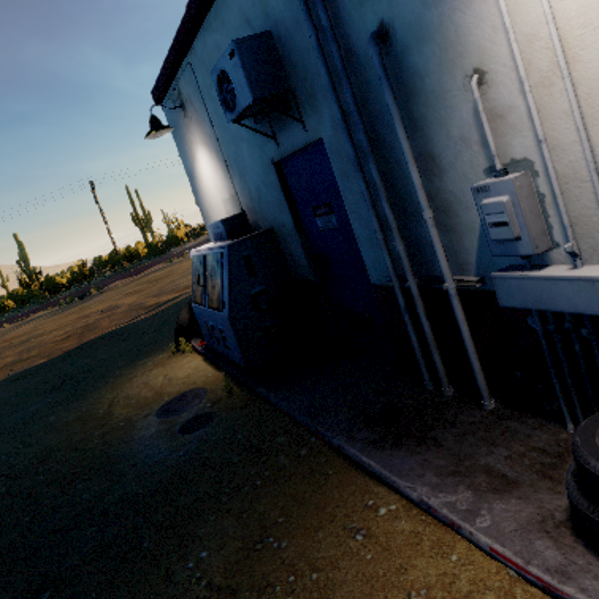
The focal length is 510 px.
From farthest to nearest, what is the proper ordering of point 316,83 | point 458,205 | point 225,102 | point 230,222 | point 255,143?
point 230,222 > point 255,143 > point 225,102 > point 316,83 > point 458,205

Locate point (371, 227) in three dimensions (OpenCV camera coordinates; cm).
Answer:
(56, -61, 430)

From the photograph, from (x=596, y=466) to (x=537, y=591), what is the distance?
588mm

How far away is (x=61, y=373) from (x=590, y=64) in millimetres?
11176

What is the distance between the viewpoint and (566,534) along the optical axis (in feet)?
8.42

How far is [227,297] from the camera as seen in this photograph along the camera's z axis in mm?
5928

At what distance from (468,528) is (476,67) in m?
2.37

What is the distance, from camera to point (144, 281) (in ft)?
82.1

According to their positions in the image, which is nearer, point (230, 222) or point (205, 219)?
point (230, 222)

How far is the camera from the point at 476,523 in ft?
9.09

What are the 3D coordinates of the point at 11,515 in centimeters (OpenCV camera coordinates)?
(-289, 216, 484)

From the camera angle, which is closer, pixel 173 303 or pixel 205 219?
pixel 205 219

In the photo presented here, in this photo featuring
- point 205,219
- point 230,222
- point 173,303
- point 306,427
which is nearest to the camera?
point 306,427

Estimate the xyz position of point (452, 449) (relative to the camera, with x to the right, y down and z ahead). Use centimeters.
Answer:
(92, 92, 343)

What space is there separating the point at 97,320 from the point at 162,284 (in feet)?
14.9

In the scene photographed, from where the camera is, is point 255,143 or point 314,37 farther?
point 255,143

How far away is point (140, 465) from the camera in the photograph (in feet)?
16.1

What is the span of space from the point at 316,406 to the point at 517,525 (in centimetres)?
212

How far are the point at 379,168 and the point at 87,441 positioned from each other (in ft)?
15.8

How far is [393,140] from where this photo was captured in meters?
3.62

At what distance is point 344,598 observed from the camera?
2.65 m

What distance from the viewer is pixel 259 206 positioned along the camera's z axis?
625cm

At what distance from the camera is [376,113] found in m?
3.66
